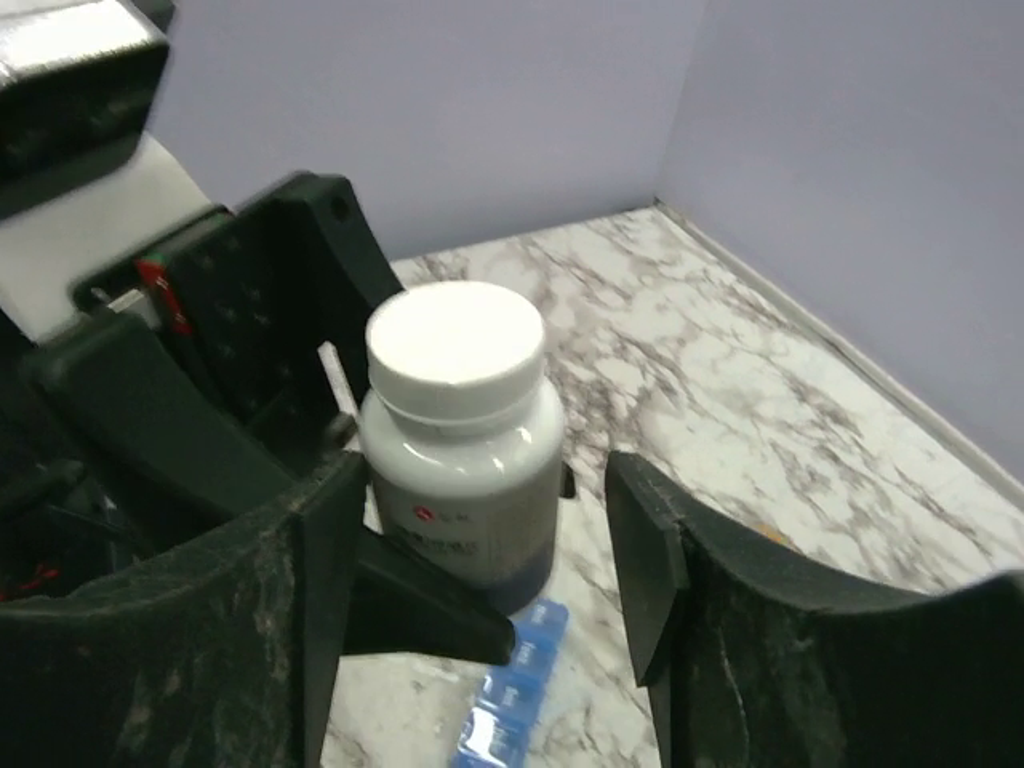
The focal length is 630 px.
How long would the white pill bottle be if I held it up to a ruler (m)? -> 0.071
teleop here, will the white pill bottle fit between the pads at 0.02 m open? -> no
